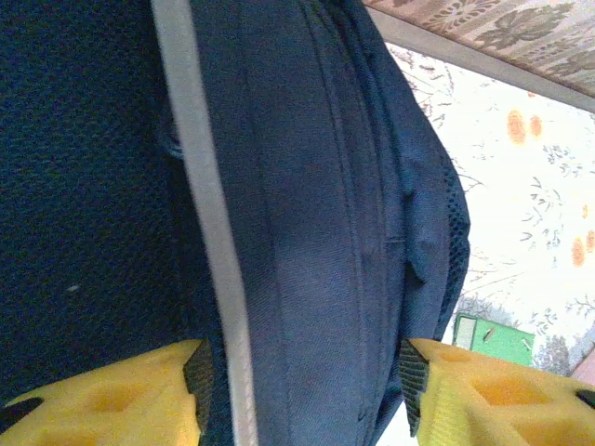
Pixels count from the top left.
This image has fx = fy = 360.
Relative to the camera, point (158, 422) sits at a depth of 0.062 metres.
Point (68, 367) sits 0.084 metres from the camera.
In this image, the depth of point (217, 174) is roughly 0.091 metres.
